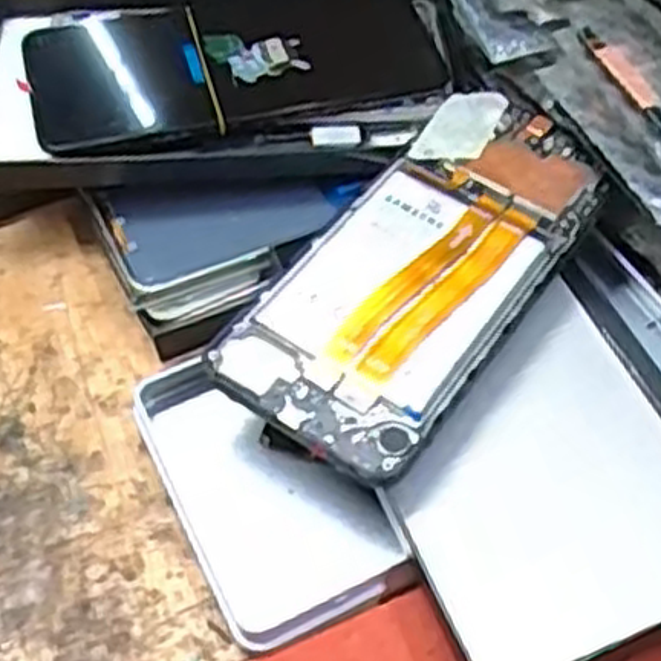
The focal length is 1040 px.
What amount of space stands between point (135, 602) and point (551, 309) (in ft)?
0.54

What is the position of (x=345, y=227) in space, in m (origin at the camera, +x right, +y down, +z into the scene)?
(0.005, -0.035, 0.354)

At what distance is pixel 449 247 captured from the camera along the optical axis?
347 mm

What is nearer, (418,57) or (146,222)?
(146,222)

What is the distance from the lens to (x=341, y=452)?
0.31 metres

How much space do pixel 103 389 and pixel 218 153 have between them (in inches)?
3.79

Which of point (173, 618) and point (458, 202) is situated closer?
point (173, 618)

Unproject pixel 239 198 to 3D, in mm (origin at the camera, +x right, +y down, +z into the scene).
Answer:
(-35, -51, 401)

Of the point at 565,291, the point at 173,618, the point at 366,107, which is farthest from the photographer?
the point at 366,107

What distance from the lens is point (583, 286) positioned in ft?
1.16

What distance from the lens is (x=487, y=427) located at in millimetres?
334

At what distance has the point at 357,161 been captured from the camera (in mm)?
396

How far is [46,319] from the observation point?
393mm

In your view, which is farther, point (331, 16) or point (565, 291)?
point (331, 16)

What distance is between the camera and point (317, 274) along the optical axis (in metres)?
0.34

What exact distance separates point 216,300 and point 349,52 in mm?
148

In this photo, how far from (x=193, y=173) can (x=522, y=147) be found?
12.3 cm

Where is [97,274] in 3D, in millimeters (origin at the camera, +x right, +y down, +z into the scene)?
(-89, -22, 408)

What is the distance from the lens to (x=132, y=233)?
400mm

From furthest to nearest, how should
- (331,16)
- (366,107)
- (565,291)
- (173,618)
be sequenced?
(331,16) → (366,107) → (565,291) → (173,618)

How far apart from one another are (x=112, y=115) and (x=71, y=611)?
0.23m

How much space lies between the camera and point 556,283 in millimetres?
352

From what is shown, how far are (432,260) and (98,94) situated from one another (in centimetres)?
18.3
